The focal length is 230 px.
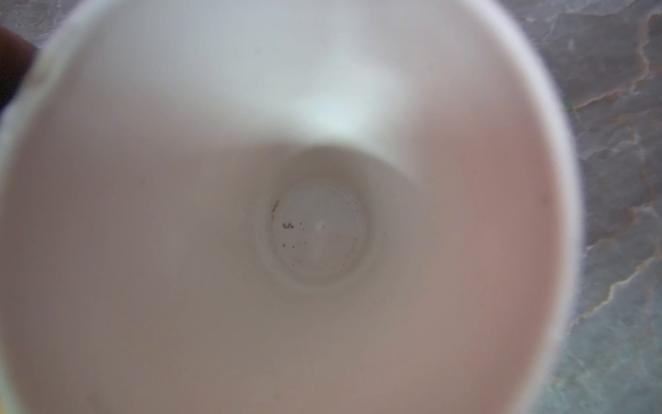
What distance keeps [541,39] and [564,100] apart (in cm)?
4.0

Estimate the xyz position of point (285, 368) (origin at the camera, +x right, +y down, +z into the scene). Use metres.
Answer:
(-0.012, 0.047, 0.070)

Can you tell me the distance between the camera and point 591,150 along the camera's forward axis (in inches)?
5.24

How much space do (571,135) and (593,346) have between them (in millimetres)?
107

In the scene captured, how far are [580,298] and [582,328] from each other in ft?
0.047

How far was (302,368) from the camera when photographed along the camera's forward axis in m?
0.064

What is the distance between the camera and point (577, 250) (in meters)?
0.125

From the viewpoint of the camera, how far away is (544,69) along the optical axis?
14.3cm

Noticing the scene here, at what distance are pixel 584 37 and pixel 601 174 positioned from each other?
8.2cm

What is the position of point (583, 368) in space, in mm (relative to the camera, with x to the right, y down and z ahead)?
(130, 79, 117)

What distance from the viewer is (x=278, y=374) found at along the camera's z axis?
68mm

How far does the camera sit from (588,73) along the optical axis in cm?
14.0

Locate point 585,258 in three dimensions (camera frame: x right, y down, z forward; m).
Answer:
(0.139, 0.029, 0.125)

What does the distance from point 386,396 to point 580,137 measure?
0.174 metres

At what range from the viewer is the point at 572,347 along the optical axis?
11.9 centimetres

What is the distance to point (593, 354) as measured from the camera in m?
0.118

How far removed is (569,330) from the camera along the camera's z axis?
0.120 meters
